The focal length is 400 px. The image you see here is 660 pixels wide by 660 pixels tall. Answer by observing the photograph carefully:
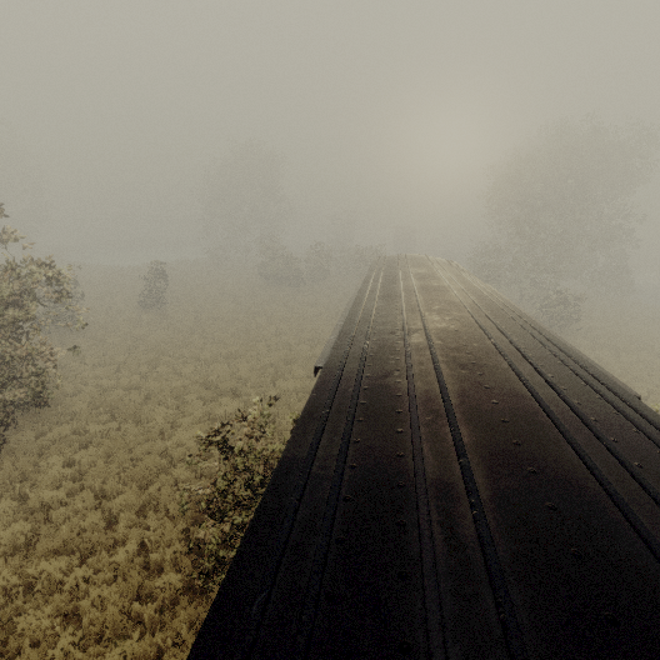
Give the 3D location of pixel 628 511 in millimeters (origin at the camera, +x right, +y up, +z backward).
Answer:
(1678, -1025, -2264)

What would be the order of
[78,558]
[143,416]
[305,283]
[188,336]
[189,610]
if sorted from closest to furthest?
[189,610] < [78,558] < [143,416] < [188,336] < [305,283]

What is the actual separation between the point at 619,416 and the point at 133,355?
20.0 m

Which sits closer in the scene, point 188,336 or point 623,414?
point 623,414

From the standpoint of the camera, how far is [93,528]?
908 centimetres

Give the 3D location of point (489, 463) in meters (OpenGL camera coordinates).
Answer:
(1.07, -0.89, -2.70)

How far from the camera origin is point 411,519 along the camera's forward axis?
226cm

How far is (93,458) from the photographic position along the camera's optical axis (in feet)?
37.0

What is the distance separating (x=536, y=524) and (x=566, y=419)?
1.55m

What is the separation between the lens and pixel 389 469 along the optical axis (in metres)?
2.72

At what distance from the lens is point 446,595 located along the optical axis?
1790mm

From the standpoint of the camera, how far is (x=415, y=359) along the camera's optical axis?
15.4 ft

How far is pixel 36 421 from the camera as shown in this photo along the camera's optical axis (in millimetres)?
13331

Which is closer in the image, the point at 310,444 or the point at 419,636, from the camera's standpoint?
the point at 419,636

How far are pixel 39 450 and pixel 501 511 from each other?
1396cm

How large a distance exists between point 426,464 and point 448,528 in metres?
0.59

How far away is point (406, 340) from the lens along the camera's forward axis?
5329 mm

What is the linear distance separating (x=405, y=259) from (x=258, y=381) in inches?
309

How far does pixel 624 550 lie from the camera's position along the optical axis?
6.63 feet

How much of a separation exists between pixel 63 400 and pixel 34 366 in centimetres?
422

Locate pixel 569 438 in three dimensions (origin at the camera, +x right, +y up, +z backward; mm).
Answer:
(1792, -810, -3008)

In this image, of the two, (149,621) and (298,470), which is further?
(149,621)

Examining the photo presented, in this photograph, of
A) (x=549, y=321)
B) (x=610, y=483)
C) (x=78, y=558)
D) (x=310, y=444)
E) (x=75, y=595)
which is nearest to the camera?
(x=610, y=483)
